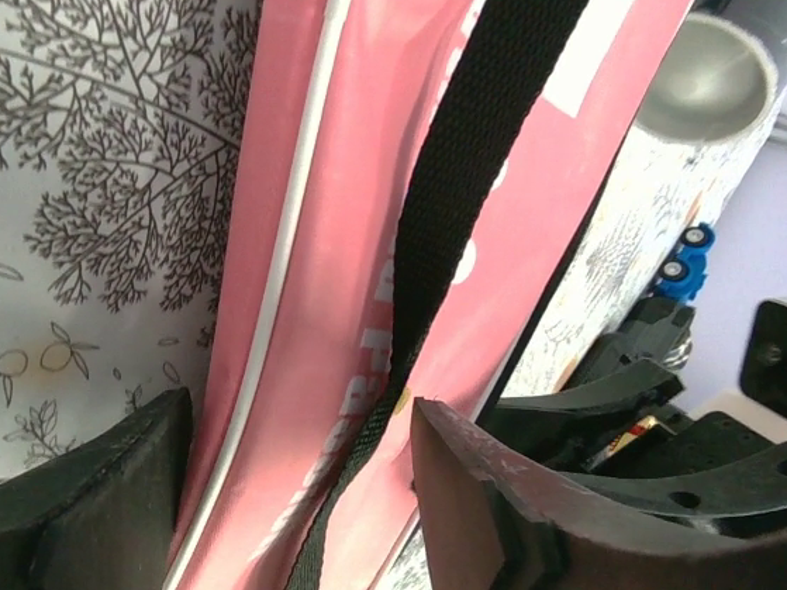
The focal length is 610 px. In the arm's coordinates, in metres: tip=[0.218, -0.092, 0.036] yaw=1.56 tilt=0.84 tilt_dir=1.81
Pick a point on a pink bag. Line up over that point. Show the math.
Pink bag: at (296, 380)
Where the gripper would land: (305, 410)
Error right in the picture ~ -0.007 m
Error up in the picture ~ 0.018 m
Picture right, in the arm's axes = (cos(yaw), sin(yaw)) = (cos(1.56), sin(1.56)) = (0.011, 1.000)
Picture up, in the arm's axes = (-sin(yaw), cos(yaw)) = (-1.000, 0.011)
Move = error right * picture right + error up * picture up = -0.007 * (0.011, 1.000) + 0.018 * (-1.000, 0.011) = (-0.018, -0.007) m
Target = tip + move = (0.218, -0.092) + (-0.018, -0.007) = (0.200, -0.099) m
Distance to move = sqrt((-0.018)**2 + (-0.007)**2) = 0.019 m
Lined up before moving (within 0.02 m)? 0.019 < 0.02, so yes
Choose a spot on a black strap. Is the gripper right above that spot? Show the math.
Black strap: at (524, 26)
Where the gripper would land: (305, 410)
Error right in the picture ~ 0.048 m
Error up in the picture ~ 0.082 m
Picture right, in the arm's axes = (cos(yaw), sin(yaw)) = (cos(1.56), sin(1.56)) = (0.011, 1.000)
Picture up, in the arm's axes = (-sin(yaw), cos(yaw)) = (-1.000, 0.011)
Move = error right * picture right + error up * picture up = 0.048 * (0.011, 1.000) + 0.082 * (-1.000, 0.011) = (-0.081, 0.049) m
Target = tip + move = (0.218, -0.092) + (-0.081, 0.049) = (0.137, -0.043) m
Distance to move = sqrt((-0.081)**2 + 0.049**2) = 0.095 m
Lined up (within 0.02 m)? 0.095 >= 0.02, so no
